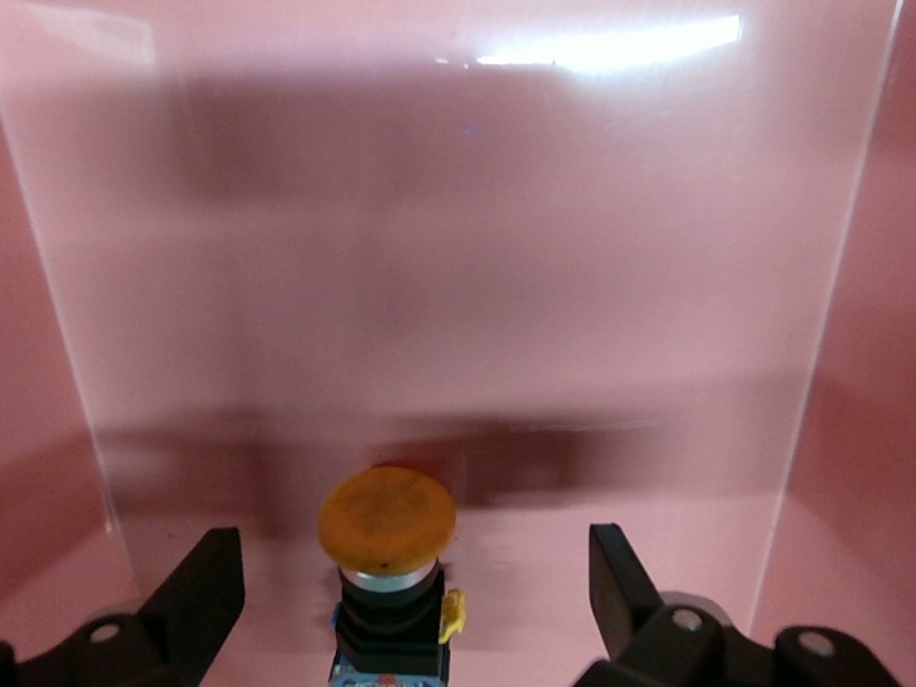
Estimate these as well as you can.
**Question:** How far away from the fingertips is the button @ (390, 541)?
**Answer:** roughly 0.8cm

